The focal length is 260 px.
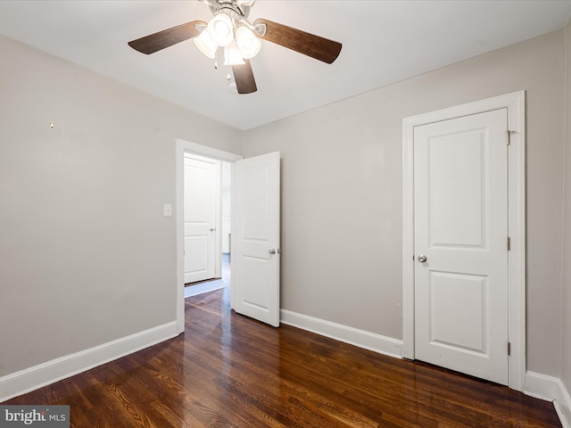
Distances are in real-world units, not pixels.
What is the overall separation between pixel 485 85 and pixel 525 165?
0.68 meters

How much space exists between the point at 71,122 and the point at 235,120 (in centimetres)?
167

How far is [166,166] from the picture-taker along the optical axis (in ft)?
8.93

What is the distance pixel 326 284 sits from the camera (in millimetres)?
2809

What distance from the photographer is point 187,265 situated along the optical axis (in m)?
4.66

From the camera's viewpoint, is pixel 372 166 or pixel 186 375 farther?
pixel 372 166

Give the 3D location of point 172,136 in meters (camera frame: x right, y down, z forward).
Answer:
(-1.21, -0.83, 2.79)

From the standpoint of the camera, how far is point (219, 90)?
251 centimetres

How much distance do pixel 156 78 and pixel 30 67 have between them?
0.84 meters

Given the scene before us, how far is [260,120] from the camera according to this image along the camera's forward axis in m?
3.29

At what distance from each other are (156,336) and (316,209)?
6.89 ft

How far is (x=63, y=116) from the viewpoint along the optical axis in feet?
6.80

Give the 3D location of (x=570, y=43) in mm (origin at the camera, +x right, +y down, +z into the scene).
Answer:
(1807, -1083, 1645)

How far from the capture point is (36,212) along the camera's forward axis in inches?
76.0

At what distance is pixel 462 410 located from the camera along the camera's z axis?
167cm

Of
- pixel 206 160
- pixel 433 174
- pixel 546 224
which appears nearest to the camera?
pixel 546 224

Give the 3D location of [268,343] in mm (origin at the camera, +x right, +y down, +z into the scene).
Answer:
(-165, 1298, 2594)

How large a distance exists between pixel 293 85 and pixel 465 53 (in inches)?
53.8

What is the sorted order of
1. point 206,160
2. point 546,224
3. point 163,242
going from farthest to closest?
point 206,160
point 163,242
point 546,224

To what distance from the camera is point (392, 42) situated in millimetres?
1855

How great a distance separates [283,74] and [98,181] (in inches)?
72.8

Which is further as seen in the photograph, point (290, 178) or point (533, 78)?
point (290, 178)
